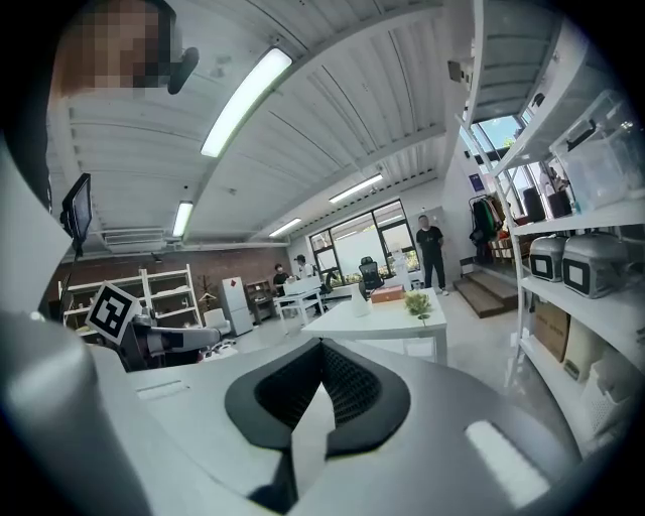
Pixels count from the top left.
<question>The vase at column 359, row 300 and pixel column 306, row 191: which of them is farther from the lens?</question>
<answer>It would be pixel column 306, row 191.</answer>
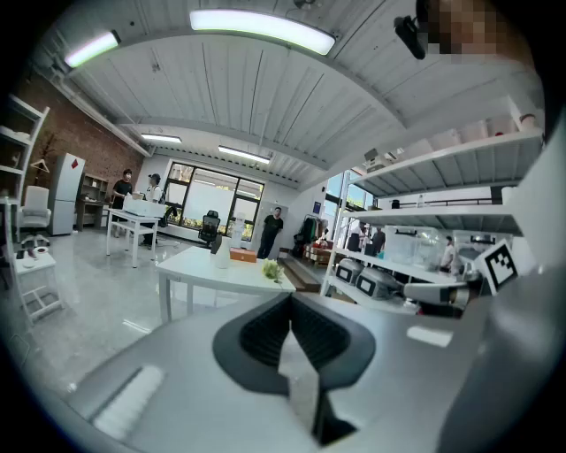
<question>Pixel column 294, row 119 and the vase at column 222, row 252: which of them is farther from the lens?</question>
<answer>It would be pixel column 294, row 119.</answer>
